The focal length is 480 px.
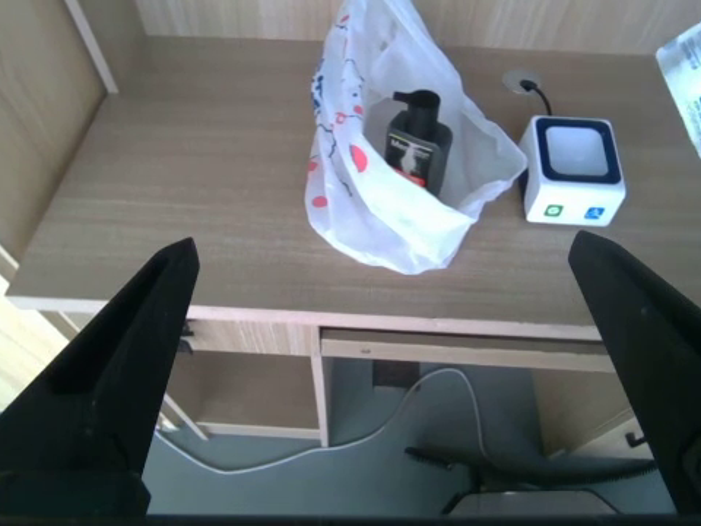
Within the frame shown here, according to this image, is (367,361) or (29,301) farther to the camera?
(367,361)

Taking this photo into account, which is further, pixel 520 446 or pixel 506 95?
pixel 520 446

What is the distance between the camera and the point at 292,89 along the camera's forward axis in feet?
2.150

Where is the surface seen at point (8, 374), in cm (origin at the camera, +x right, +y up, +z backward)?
(-57.9, -18.8, -79.6)

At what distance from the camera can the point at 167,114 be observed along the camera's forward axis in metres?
0.617

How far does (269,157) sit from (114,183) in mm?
178

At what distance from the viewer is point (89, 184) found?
545 mm

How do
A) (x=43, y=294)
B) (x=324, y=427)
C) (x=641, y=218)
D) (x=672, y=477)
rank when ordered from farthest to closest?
1. (x=324, y=427)
2. (x=641, y=218)
3. (x=43, y=294)
4. (x=672, y=477)

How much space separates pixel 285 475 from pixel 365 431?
19.2cm

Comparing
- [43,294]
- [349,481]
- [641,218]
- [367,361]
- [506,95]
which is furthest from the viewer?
[367,361]

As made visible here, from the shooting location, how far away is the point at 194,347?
57.0 cm

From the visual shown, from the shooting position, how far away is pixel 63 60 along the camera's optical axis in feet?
1.821

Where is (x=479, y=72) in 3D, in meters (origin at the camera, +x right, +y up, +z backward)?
(0.178, 0.265, -0.688)

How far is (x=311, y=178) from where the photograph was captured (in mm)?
516

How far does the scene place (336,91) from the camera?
48.5cm

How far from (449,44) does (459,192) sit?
11.85 inches

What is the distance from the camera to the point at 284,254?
1.634 feet

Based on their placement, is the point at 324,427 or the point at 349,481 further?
the point at 349,481

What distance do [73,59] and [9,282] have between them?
0.899 ft

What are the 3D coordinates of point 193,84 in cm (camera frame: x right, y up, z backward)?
(-21.4, 24.1, -65.5)

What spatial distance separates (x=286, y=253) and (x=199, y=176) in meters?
0.154

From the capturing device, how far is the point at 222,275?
481 millimetres

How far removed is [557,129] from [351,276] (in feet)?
0.902
